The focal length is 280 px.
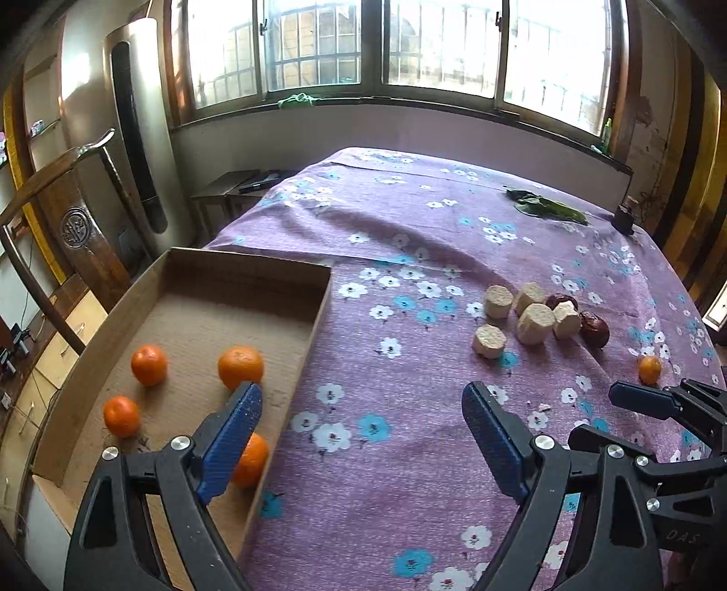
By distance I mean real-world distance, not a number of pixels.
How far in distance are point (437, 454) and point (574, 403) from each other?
138mm

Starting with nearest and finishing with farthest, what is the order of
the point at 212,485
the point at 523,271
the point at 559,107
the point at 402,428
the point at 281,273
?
the point at 212,485
the point at 402,428
the point at 281,273
the point at 523,271
the point at 559,107

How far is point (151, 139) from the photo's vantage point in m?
1.064

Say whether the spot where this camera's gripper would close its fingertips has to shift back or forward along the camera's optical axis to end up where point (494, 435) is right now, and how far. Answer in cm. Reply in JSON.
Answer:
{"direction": "back", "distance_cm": 5.2}

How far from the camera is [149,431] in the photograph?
0.515 ft

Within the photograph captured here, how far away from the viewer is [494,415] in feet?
0.276

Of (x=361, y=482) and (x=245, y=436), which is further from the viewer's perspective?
(x=361, y=482)

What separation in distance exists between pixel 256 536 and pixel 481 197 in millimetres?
576

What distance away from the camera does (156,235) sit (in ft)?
4.714

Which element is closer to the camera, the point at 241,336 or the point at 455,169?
the point at 241,336

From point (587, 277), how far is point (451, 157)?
1.040 m

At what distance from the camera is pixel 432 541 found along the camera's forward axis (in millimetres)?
126

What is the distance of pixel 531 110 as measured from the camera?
89.7 cm

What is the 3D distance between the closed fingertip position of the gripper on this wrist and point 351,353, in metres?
0.103

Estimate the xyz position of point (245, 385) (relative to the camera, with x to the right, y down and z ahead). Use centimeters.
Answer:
(-4.8, 3.2, 10.4)

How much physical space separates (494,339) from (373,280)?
0.460 feet

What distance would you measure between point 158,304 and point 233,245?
12.5 centimetres

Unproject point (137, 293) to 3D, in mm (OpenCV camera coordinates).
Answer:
(-238, -14, 225)

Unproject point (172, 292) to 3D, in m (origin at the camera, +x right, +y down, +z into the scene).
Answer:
(-0.216, -0.016, 0.265)

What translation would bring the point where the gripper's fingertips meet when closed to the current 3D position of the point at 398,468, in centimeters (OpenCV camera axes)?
(2.5, 7.4, 3.5)

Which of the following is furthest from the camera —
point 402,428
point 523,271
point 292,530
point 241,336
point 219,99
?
point 219,99

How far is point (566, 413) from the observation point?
0.591 feet

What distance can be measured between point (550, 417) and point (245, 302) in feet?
0.987

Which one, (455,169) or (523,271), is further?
(455,169)

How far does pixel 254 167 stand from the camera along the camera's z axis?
4.654 ft

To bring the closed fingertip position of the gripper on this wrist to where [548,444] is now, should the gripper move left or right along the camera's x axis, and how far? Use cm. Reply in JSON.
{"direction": "right", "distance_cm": 5.7}

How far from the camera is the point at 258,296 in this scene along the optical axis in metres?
0.268
